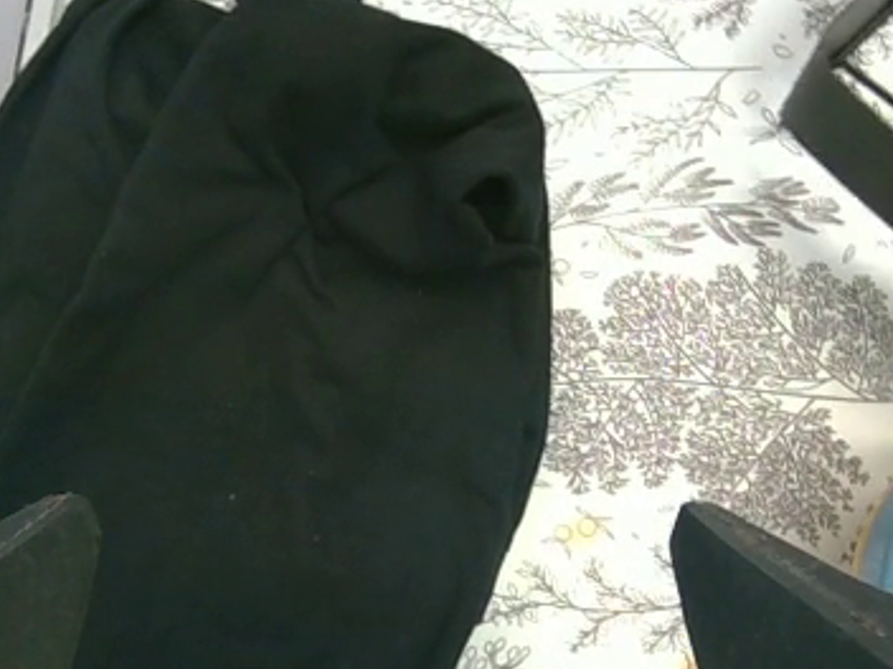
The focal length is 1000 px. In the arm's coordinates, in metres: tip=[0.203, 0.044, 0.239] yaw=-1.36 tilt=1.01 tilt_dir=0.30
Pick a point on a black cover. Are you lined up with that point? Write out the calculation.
Black cover: at (234, 290)
Where the gripper would land if it went straight down: (477, 525)
Offset right in the image ≈ -0.091 m
Offset up in the image ≈ 0.087 m
Image right, in the arm's axes = (cos(yaw), sin(yaw)) = (cos(-1.36), sin(-1.36)) = (0.209, -0.978)
Image up, in the arm's axes = (-sin(yaw), cos(yaw)) = (0.978, 0.209)
Move = offset right × image right + offset up × image up = -0.091 × (0.209, -0.978) + 0.087 × (0.978, 0.209) = (0.066, 0.107) m
New position = tip + move = (0.203, 0.044) + (0.066, 0.107) = (0.269, 0.151) m
Distance to move = √(0.066² + 0.107²) = 0.126 m
Lined up (within 0.02 m)? 0.126 ≥ 0.02, so no
